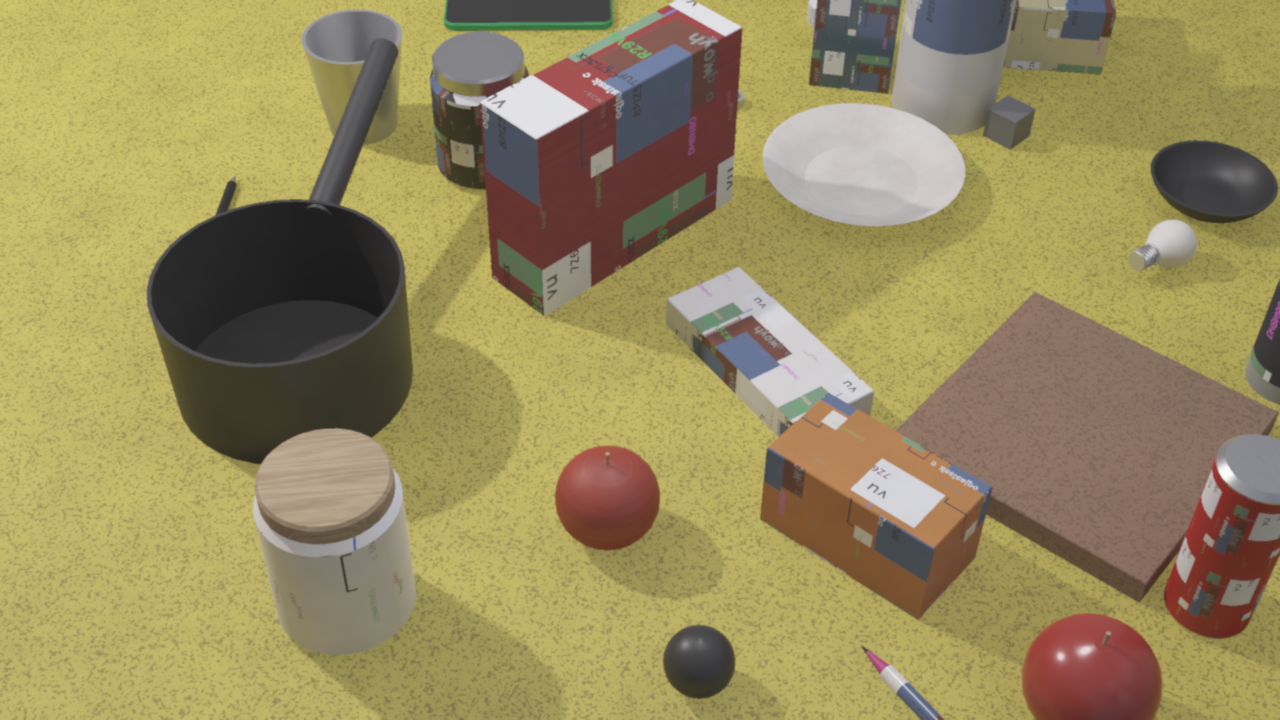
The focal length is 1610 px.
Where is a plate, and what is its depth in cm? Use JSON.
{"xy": [863, 164], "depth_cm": 132.1}
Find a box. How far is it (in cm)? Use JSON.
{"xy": [610, 152], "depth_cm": 114.2}
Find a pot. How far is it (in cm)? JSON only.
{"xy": [289, 307], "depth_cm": 118.7}
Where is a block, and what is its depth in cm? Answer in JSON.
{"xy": [1009, 122], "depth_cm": 132.9}
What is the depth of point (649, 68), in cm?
113.8
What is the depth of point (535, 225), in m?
1.133
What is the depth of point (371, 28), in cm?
133.2
